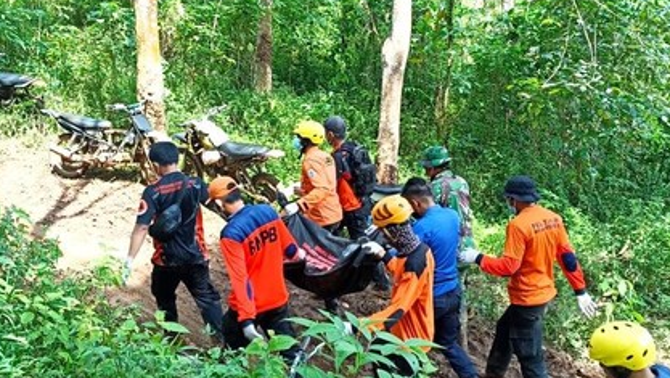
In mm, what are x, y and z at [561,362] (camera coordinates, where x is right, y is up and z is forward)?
(1979, -1517, 6519)

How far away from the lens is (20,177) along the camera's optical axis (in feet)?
27.7

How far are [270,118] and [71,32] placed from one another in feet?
10.8

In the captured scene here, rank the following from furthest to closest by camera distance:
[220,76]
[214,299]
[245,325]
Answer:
1. [220,76]
2. [214,299]
3. [245,325]

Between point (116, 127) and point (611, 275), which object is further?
point (116, 127)

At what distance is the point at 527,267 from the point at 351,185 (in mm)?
2284

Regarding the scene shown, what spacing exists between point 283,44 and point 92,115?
3.53 m

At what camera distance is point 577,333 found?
6838 millimetres

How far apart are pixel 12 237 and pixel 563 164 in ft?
25.9

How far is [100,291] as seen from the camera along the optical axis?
4.62 meters

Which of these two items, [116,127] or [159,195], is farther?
[116,127]

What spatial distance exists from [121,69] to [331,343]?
338 inches

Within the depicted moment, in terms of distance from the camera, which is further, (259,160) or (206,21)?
(206,21)

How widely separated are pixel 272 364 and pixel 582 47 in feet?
24.9

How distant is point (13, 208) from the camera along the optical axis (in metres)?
4.79

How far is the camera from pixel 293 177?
9353mm

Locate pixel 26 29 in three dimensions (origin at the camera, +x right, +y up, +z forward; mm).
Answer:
(-4644, 2393, 11104)

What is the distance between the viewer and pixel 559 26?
954cm

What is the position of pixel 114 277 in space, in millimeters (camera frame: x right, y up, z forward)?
(-1386, -556, 4653)

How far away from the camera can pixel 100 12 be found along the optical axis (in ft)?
35.9

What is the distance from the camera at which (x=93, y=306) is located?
170 inches

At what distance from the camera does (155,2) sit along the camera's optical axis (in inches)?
326

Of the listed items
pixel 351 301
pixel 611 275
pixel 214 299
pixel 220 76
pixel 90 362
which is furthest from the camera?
pixel 220 76
